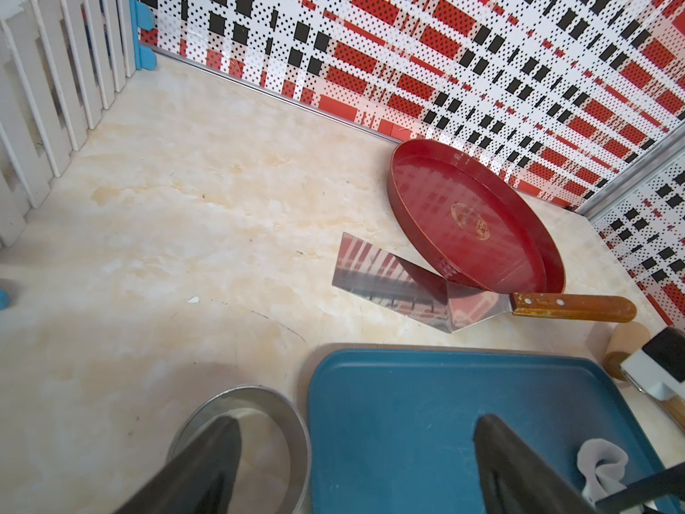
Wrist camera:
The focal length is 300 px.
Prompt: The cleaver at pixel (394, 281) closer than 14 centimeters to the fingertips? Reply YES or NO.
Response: NO.

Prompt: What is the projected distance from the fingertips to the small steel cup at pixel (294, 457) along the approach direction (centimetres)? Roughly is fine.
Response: 5

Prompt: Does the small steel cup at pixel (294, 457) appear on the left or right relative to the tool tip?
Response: left

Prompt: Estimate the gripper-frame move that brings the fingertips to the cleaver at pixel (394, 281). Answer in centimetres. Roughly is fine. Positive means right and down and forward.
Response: [4, 7, 21]

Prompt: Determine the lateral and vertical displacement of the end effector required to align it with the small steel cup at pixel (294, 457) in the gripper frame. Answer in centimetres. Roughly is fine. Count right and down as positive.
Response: [-4, 9]

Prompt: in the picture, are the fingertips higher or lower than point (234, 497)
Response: Higher.

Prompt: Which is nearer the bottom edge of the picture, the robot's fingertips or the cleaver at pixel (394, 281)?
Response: The robot's fingertips.

